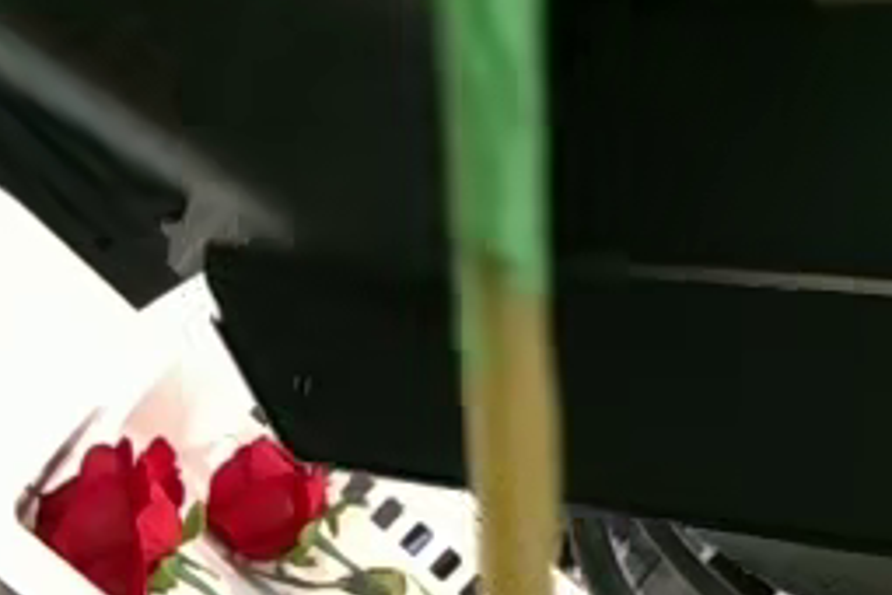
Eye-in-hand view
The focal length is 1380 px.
Q1. Select true or false: the red flower at pixel (117, 523) is to the right of the red rose at pixel (260, 498).
(A) false (B) true
A1. A

Q2. In standard pixel coordinates, does the red rose at pixel (260, 498) have a smaller x-coordinate than the red flower at pixel (117, 523)?
(A) no (B) yes
A2. A

